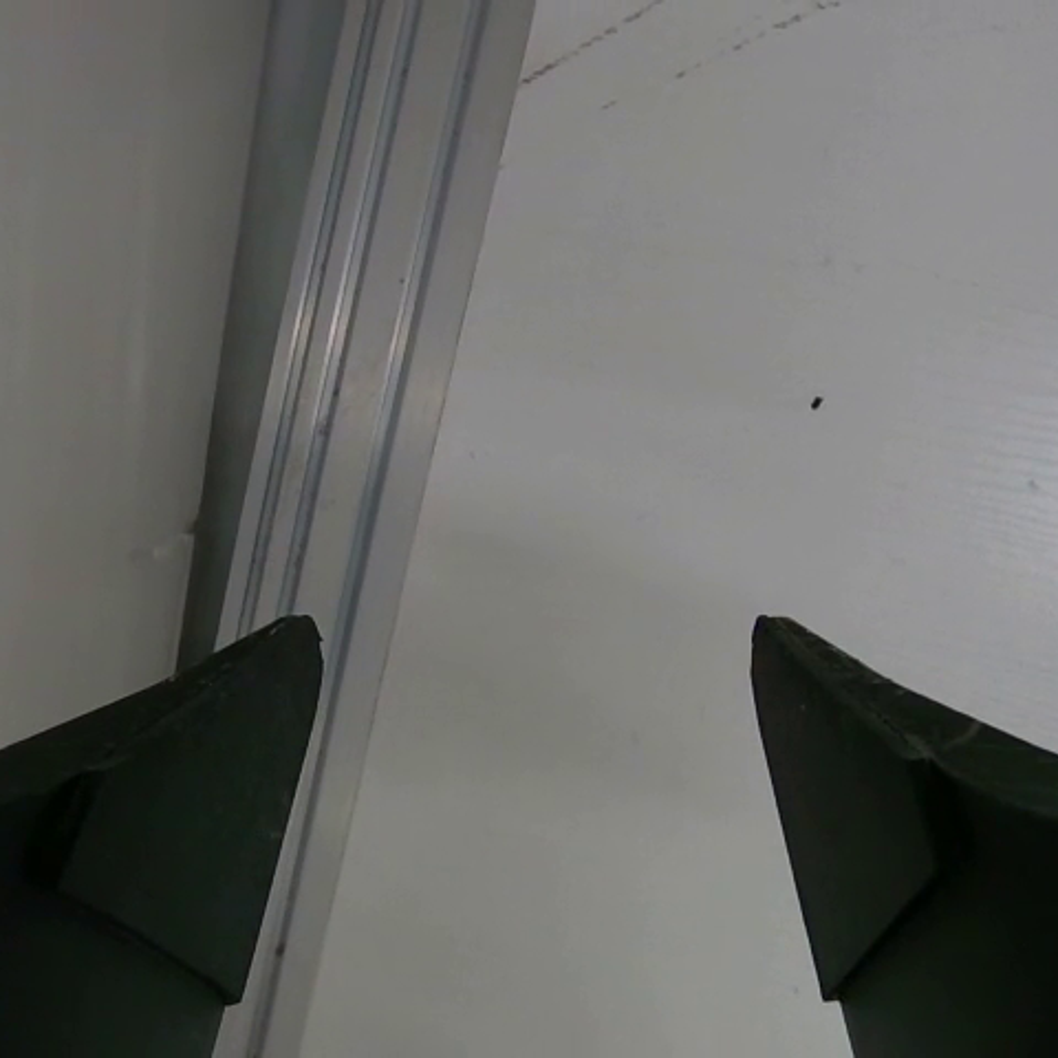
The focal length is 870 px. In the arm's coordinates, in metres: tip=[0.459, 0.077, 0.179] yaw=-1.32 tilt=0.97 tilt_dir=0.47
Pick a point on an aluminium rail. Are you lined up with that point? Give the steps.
Aluminium rail: pixel (347, 331)
Where the gripper would land if lowered vertically: (682, 605)
Error right in the image ≈ -0.144 m
Error up in the image ≈ 0.115 m
Image right, in the arm's axes = (cos(yaw), sin(yaw)) = (cos(-1.32), sin(-1.32)) = (0.248, -0.969)
Image up, in the arm's axes = (-sin(yaw), cos(yaw)) = (0.969, 0.248)
Move = error right × image right + error up × image up = -0.144 × (0.248, -0.969) + 0.115 × (0.969, 0.248) = (0.076, 0.168) m
Goal = tip + move = (0.459, 0.077) + (0.076, 0.168) = (0.535, 0.245) m
Distance to move = √(0.076² + 0.168²) = 0.184 m
Lined up (within 0.02 m)? 0.184 ≥ 0.02, so no
